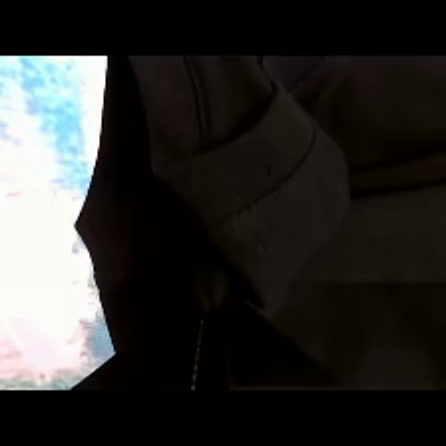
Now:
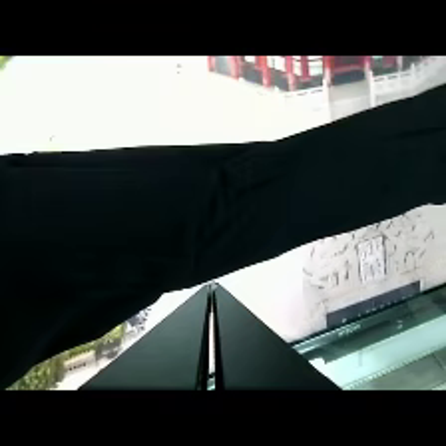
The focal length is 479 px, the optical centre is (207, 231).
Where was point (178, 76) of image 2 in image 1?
out of view
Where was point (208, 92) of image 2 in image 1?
out of view
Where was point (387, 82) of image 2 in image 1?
out of view
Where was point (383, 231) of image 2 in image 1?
out of view
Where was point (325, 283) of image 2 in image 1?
out of view
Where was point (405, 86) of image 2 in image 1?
out of view
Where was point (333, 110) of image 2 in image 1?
out of view
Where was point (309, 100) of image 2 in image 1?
out of view
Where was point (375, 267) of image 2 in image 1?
out of view
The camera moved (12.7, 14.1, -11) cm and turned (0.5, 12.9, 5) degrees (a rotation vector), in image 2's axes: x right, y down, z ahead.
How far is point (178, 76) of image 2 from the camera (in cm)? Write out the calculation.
In image 1: out of view, so can't triangulate
Estimated depth ~ 38.0 cm
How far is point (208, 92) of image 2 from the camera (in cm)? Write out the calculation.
In image 1: out of view, so can't triangulate
Estimated depth ~ 39.1 cm
